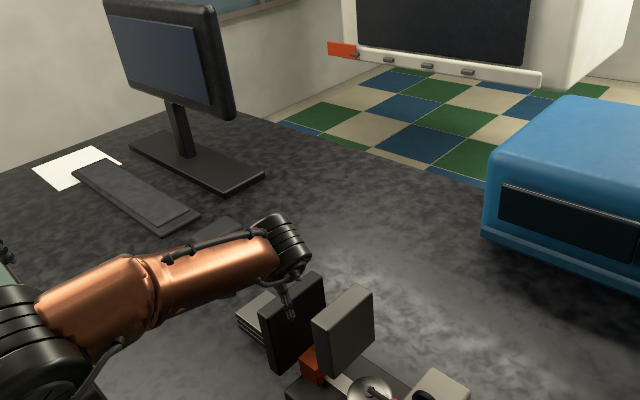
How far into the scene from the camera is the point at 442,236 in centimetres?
163.0

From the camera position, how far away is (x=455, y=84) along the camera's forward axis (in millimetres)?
5314

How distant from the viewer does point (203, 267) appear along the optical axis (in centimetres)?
45.0

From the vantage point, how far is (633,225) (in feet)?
3.879

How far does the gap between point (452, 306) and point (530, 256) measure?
344 millimetres

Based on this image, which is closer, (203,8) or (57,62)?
(203,8)

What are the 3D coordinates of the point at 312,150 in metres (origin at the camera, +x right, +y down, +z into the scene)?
(-0.037, -0.241, 2.296)

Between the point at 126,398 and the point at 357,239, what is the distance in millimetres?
860

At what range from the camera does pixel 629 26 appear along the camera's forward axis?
4.652m

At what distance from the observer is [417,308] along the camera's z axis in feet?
4.463

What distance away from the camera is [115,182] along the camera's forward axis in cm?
213.9

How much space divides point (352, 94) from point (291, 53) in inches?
33.13

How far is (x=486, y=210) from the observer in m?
1.533

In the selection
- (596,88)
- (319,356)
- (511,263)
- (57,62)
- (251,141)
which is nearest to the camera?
(319,356)

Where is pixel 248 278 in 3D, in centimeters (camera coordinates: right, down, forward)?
(-7.7, 8.4, 50.4)

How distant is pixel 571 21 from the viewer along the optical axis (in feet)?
7.939

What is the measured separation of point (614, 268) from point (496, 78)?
5.445 feet

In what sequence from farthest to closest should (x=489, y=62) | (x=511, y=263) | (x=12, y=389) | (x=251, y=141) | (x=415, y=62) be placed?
(x=415, y=62)
(x=489, y=62)
(x=251, y=141)
(x=511, y=263)
(x=12, y=389)

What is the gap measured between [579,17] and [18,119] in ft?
11.925

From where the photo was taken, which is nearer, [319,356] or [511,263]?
[319,356]

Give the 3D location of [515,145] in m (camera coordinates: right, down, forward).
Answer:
(0.598, -0.167, 1.441)

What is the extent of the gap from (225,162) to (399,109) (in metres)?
3.051
